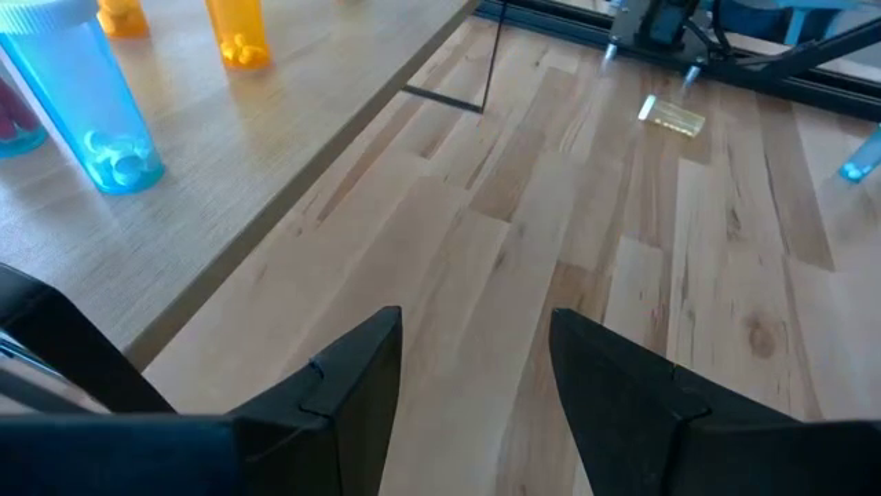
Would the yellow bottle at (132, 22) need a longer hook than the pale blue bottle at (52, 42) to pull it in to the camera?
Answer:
yes
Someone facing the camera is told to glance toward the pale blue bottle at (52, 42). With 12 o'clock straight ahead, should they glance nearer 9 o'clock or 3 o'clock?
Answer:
3 o'clock
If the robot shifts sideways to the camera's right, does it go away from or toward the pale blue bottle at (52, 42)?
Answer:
away from
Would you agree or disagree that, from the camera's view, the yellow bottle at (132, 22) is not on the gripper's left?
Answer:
disagree
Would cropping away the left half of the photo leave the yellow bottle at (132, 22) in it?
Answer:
no
